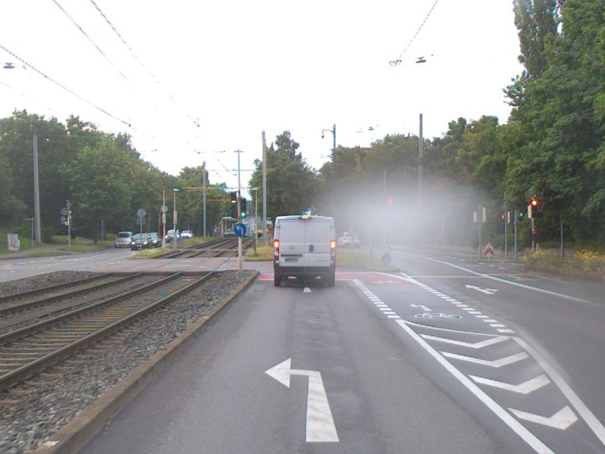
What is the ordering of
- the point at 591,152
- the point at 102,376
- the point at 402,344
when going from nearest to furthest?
the point at 102,376 → the point at 402,344 → the point at 591,152

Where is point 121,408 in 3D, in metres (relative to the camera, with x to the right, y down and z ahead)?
(-1.62, 1.55, 8.17)

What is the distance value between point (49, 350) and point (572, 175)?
2724 centimetres

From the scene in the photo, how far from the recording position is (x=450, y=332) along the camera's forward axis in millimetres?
15232

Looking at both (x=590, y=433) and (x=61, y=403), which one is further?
(x=61, y=403)

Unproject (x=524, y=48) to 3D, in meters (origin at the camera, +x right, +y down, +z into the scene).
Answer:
(16.52, -12.58, 67.12)

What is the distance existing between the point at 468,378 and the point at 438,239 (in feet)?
230

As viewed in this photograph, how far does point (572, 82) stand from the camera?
3740 cm

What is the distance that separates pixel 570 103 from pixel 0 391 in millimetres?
32421

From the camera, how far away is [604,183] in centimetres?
3600

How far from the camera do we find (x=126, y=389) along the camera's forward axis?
8.64 meters

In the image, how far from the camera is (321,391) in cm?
934

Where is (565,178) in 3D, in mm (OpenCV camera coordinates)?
(10857, -1916, 37187)

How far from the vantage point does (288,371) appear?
10752 millimetres

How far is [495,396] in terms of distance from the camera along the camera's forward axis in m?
8.97

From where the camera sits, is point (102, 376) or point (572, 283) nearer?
point (102, 376)

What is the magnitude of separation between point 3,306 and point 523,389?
60.7 feet

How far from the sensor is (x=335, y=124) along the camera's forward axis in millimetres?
56924

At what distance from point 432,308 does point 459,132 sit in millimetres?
56187

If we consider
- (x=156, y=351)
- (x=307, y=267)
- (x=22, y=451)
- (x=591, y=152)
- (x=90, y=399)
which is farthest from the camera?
(x=591, y=152)

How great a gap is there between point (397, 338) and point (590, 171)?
996 inches

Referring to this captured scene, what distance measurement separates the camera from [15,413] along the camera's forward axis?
339 inches

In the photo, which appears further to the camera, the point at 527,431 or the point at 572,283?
the point at 572,283
